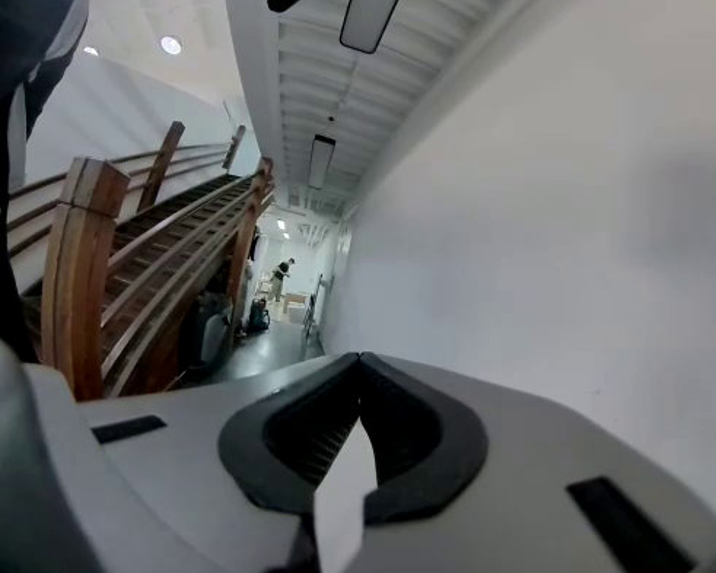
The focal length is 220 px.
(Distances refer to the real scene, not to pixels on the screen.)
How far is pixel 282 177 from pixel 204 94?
1.462m

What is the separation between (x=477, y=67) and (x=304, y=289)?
323.2 cm

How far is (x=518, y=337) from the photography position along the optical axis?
62.1 cm

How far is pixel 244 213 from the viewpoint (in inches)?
84.05

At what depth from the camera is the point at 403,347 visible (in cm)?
124.6

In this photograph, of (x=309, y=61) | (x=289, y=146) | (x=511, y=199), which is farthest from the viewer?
(x=289, y=146)

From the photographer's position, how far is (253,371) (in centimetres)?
215.1

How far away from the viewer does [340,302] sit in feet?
8.143

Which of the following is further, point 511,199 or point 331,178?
point 331,178

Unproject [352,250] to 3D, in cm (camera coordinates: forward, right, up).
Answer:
(238.7, -6.5, 39.9)

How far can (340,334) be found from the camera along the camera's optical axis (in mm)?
2276

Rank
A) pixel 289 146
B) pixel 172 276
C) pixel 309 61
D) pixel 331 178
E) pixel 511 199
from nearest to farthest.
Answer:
1. pixel 511 199
2. pixel 309 61
3. pixel 172 276
4. pixel 289 146
5. pixel 331 178

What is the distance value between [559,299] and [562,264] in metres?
0.100

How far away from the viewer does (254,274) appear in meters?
2.466

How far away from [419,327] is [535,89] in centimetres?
116.3

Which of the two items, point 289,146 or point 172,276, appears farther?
point 289,146

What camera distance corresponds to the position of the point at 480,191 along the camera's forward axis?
2.583ft

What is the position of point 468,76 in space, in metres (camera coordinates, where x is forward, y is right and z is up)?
(0.781, 0.611, 1.111)

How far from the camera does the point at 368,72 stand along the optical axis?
103.3 cm

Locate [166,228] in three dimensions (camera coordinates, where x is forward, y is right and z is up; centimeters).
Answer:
(114.9, -126.2, 33.4)

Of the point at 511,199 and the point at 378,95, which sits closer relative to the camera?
the point at 511,199

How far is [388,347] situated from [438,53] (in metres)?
1.822

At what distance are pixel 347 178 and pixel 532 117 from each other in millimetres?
2475
